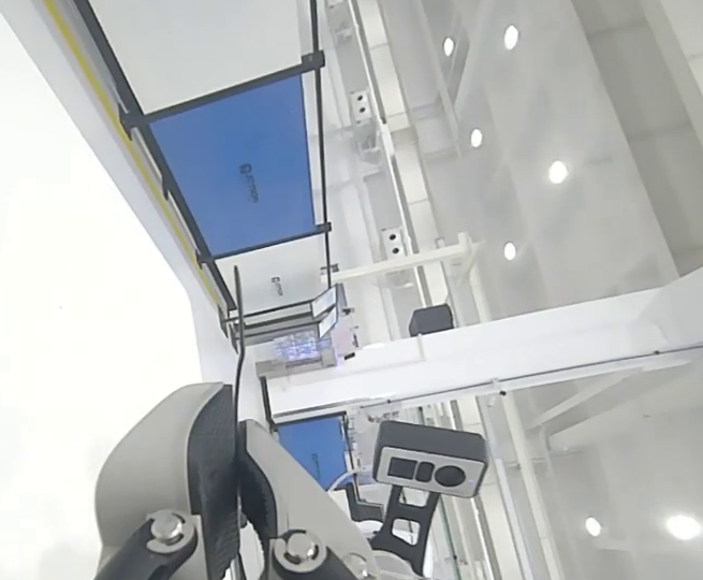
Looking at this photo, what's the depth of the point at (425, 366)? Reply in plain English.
Close to 4.17 metres.
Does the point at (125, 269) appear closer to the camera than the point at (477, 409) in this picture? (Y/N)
Y.
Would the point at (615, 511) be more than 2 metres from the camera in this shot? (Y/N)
Y.
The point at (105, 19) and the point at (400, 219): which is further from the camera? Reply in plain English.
Looks like the point at (400, 219).
